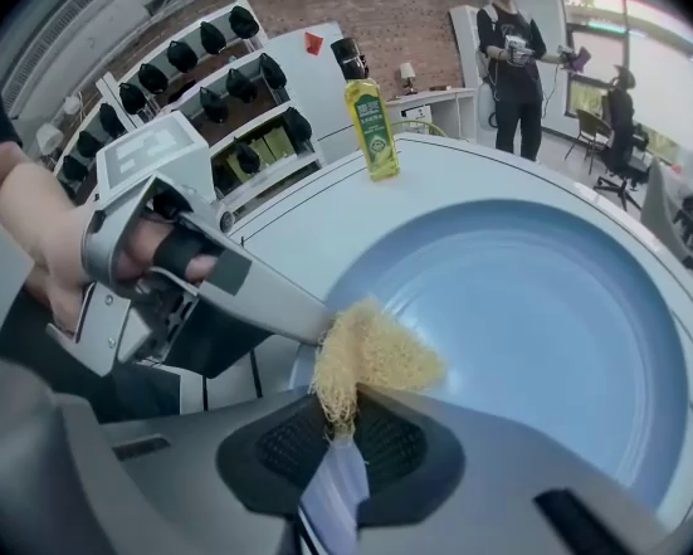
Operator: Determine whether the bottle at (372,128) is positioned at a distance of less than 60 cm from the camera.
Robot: Yes
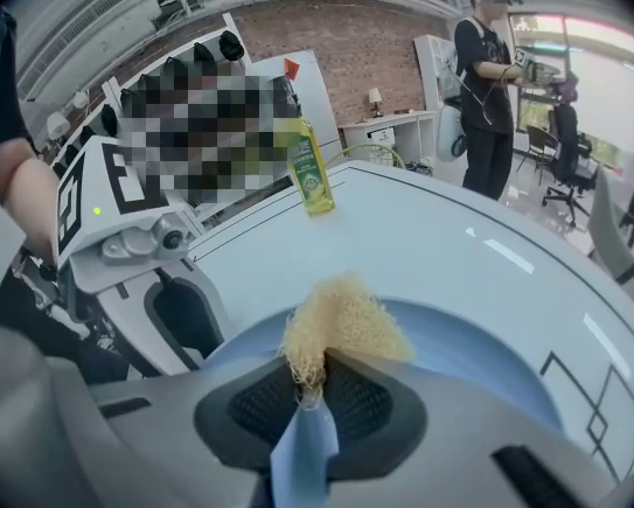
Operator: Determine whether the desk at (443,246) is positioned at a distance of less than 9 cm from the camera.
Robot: No
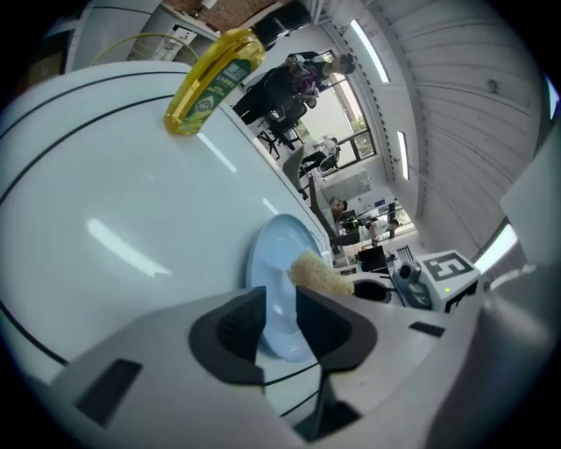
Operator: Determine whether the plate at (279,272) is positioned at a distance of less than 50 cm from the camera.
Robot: Yes
